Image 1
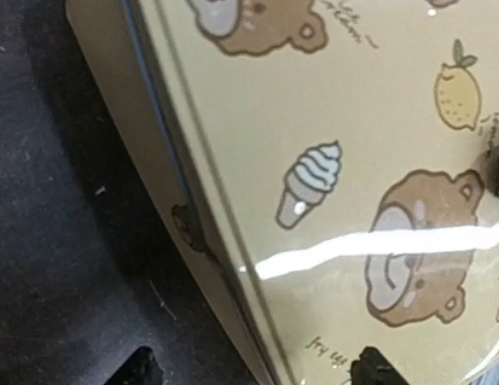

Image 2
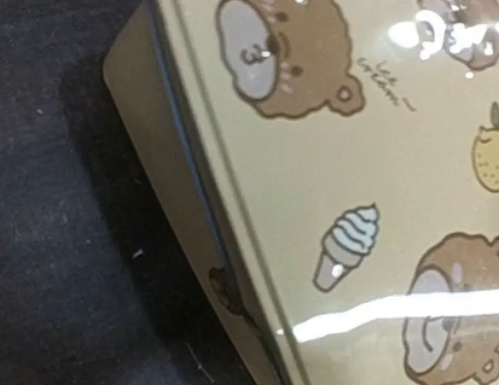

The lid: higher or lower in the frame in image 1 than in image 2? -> higher
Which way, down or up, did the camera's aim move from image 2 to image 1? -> down
